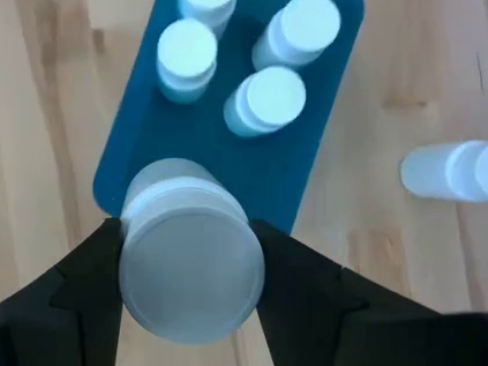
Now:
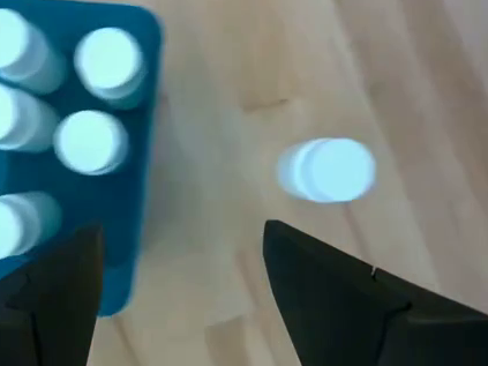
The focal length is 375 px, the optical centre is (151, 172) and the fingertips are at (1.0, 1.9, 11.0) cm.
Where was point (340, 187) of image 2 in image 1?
out of view
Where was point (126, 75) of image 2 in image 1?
[326, 42]
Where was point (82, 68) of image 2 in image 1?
[280, 27]
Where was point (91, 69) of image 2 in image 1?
[289, 30]
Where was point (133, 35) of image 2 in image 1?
[338, 6]
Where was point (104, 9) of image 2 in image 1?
out of view
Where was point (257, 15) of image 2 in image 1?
[416, 17]
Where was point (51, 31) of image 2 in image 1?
out of view
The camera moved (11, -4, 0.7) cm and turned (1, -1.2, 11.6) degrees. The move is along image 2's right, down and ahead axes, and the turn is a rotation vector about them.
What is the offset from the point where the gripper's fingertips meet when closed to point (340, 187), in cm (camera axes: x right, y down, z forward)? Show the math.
In image 1: out of view, so can't triangulate
Depth: about 22.0 cm
Right of the camera = (x - centre x) * depth / focal length = (340 - 151) * 22.0 / 375 = 11.1 cm
Down from the camera = (y - centre y) * depth / focal length = (187 - 172) * 22.0 / 375 = 0.9 cm
Offset = (right, down, depth) - fingertips = (11.1, 0.9, 22.0) - (1.0, 1.9, 11.0) = (10.1, -1.0, 11.0) cm
Between the fingers? no
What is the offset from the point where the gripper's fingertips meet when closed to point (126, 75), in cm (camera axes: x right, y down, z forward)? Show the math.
In image 1: (326, 42)
Lens distortion: small
With the camera's turn undone = (326, 42) rotated by (-1, 1.2, -11.6) degrees = (305, 15)
Parallax in x = 305 - 126 = 179 px
Pixels from centre = 305 - 151 = 154 px
Depth = (focal length * move right - pixels from centre * move ahead) / parallax = (375 * 11 - 154 * 0.7) / 179 = (4125 - 107.8) / 179 = 4017.2 / 179 = 22.4 cm
Right of the camera = (x - centre x) * depth / focal length = (126 - 151) * 22.4 / 375 = -1.5 cm
Down from the camera = (y - centre y) * depth / focal length = (75 - 172) * 22.4 / 375 = -5.8 cm
Offset = (right, down, depth) - fingertips = (-1.5, -5.8, 22.4) - (1.0, 1.9, 11.0) = (-2.5, -7.7, 11.4) cm
Between the fingers? no
